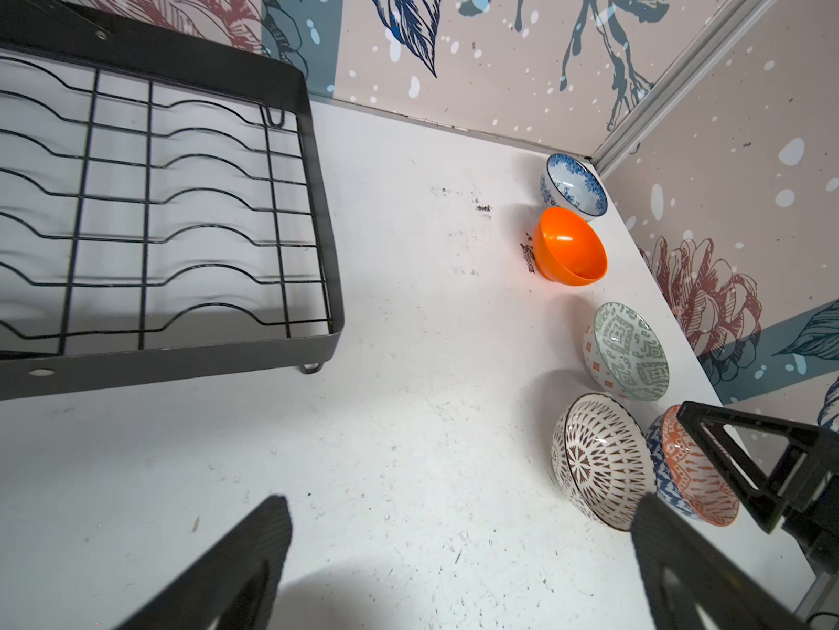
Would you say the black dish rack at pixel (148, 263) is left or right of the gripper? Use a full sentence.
To line up with the black dish rack at pixel (148, 263), the gripper must shift left.
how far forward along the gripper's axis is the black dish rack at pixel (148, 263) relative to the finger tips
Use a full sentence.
Only counting the approach direction, the black dish rack at pixel (148, 263) is forward of the fingertip plane by 19.6 cm.
